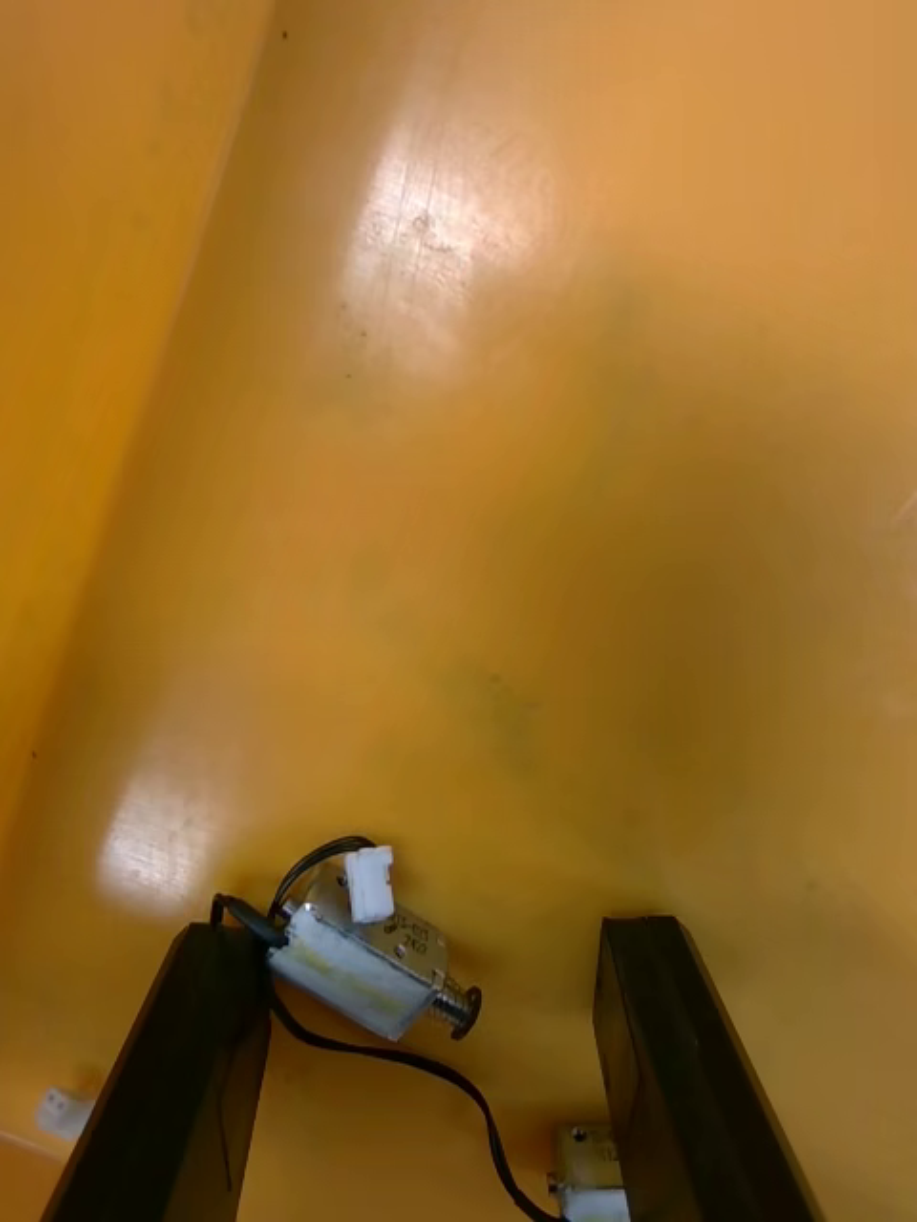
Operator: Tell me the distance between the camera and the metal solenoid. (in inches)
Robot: Looks like 3.6 inches.
